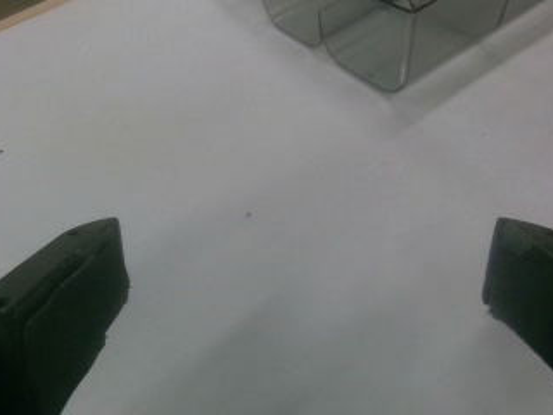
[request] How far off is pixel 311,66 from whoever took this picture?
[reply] About 20.9cm
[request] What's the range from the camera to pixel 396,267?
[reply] About 13.5cm
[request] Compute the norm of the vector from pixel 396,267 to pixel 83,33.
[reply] About 28.5cm
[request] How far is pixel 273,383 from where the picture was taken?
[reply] About 12.0cm
